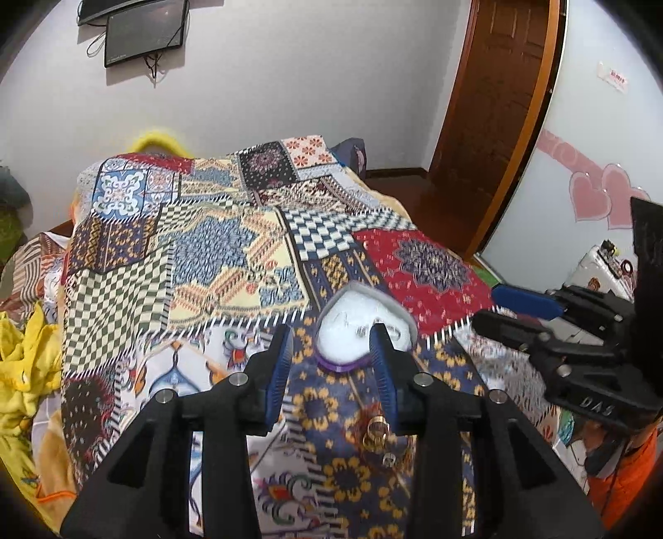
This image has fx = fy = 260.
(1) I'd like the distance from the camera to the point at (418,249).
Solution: That's 36.6 cm.
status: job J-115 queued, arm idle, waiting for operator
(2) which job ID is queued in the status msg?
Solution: The queued job is J-115.
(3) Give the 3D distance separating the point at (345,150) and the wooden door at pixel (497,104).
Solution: Looks like 118.2 cm.
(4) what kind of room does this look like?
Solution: a bedroom
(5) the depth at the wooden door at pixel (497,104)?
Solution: It's about 122.3 cm away.
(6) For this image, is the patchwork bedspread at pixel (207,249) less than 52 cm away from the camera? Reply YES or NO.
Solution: YES.
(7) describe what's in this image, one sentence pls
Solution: A wrist or gripper camera view of a bed with a colorful patchwork cover, with a heart-shaped container and some small jewelry-like items on it, and a second black gripper with blue tips at the right.
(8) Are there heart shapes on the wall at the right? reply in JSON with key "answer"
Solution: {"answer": "yes"}
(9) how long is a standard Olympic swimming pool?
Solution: 50 metres
